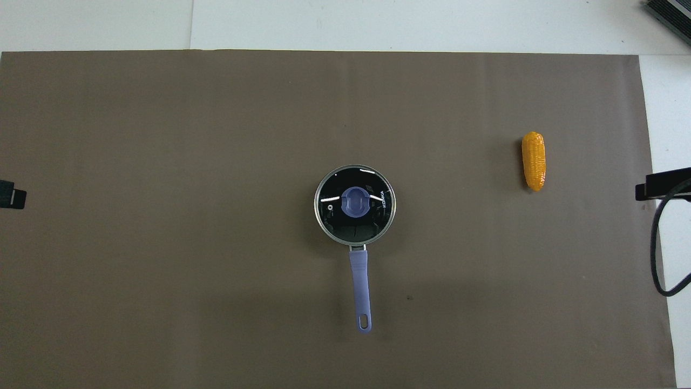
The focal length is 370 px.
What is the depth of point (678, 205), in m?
0.89
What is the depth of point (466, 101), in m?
0.92
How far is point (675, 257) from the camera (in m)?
0.87
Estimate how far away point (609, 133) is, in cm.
90.1
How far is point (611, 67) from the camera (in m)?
0.93
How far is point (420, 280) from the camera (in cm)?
85.6
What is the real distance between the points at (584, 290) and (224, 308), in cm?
83.3
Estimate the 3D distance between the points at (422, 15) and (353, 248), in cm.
62.4
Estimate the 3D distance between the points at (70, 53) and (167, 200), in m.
0.47
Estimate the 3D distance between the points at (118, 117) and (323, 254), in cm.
59.7
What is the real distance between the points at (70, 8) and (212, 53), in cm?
39.7
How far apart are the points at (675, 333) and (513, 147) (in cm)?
55.7
